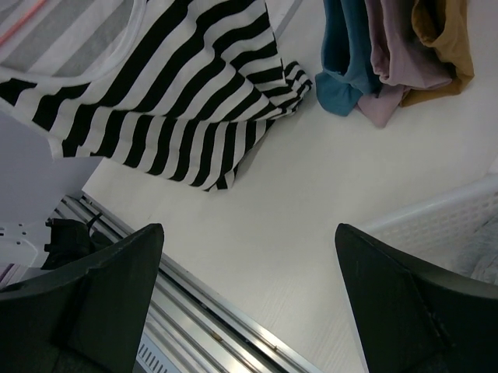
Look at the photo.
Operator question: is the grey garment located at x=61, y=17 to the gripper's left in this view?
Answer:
Yes.
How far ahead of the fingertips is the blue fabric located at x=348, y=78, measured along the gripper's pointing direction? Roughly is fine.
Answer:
306 mm.
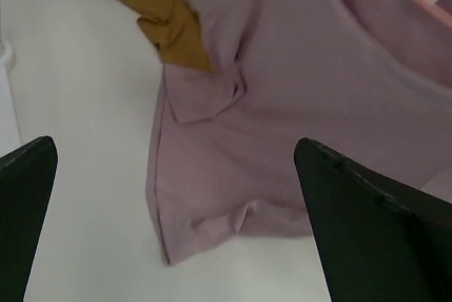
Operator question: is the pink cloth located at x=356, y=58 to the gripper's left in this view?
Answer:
No.
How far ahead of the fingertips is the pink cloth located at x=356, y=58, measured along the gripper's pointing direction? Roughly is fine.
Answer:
162 mm.
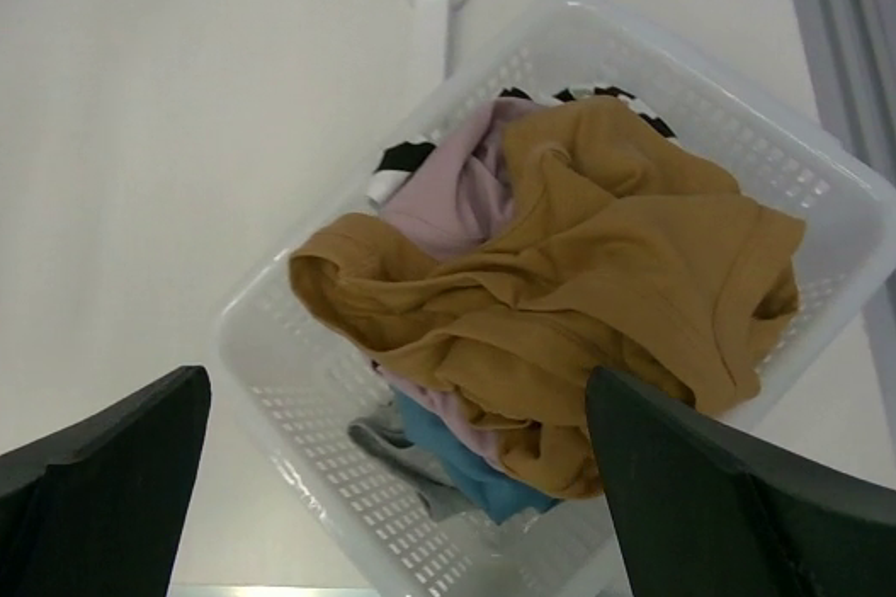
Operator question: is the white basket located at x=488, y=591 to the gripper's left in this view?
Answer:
No.
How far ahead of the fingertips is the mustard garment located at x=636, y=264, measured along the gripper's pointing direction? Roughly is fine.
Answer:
123 mm.
